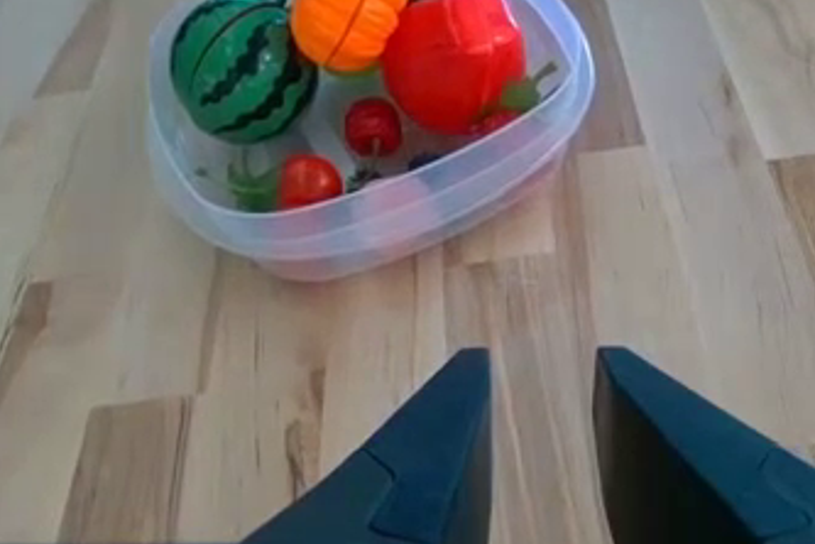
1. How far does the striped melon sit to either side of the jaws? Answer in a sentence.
Lining my fingers up with the striped melon takes a sideways move of 10.1cm left.
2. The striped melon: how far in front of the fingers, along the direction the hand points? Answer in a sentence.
Moving straight along its axis, the tool tip reaches the level of the striped melon after 20.8cm.
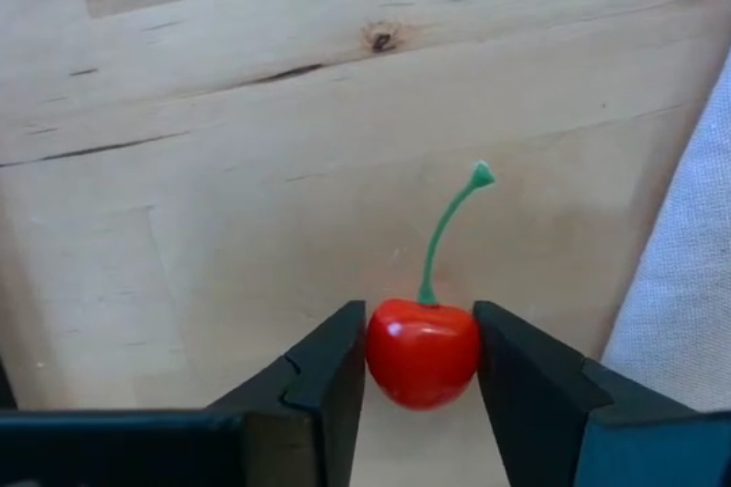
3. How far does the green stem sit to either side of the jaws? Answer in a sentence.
Lining my fingers up with the green stem takes a sideways move of 1.3cm right.
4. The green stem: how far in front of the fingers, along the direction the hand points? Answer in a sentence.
Moving straight along its axis, the tool tip reaches the level of the green stem after 0.8cm.
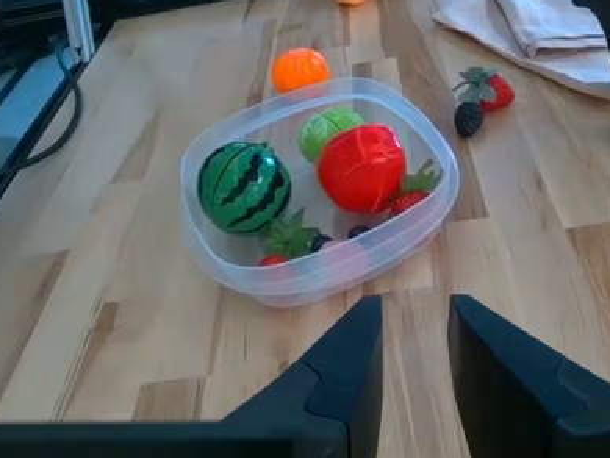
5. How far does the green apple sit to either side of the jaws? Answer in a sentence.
Lining my fingers up with the green apple takes a sideways move of 3.7cm left.
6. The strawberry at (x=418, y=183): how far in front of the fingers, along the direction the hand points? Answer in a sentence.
Moving straight along its axis, the tool tip reaches the level of the strawberry at (x=418, y=183) after 21.0cm.
